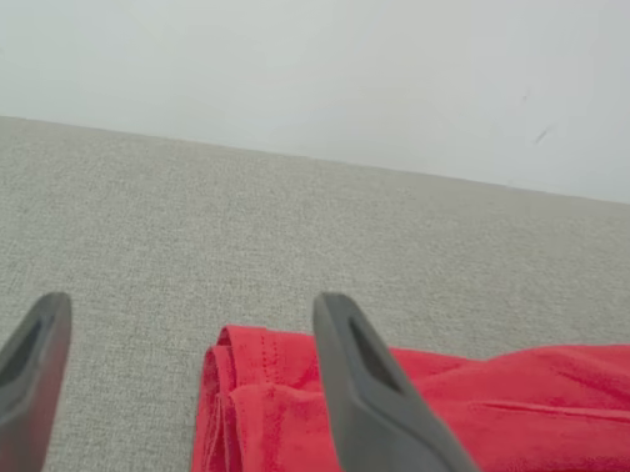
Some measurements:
Is the point at x=388, y=41 at less than 30 centimetres from the camera?
No
What's the depth to the point at x=175, y=26? Answer in a sentence.
From where the picture was taken, the point at x=175, y=26 is about 54.9 centimetres away.
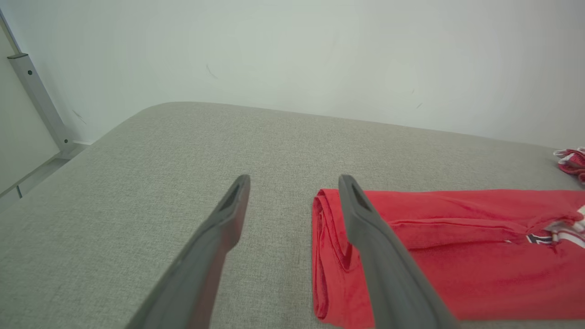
Is the point at x=104, y=150 at less than 50 centimetres from the camera?
Yes
What's the depth to the point at x=137, y=219? Answer in a sentence.
From where the picture was taken, the point at x=137, y=219 is about 20.9 centimetres away.
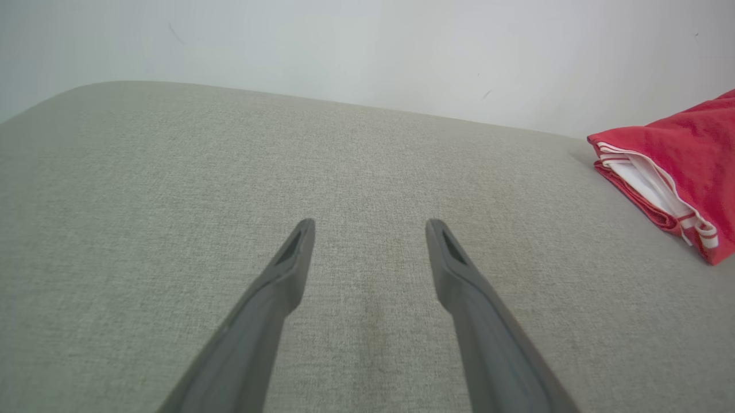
Is the point at x=152, y=356 at less than 7 centimetres from the camera?
No
What's the depth to the point at x=615, y=238? Answer in a sentence.
From where the picture was taken, the point at x=615, y=238 is about 22.5 centimetres away.
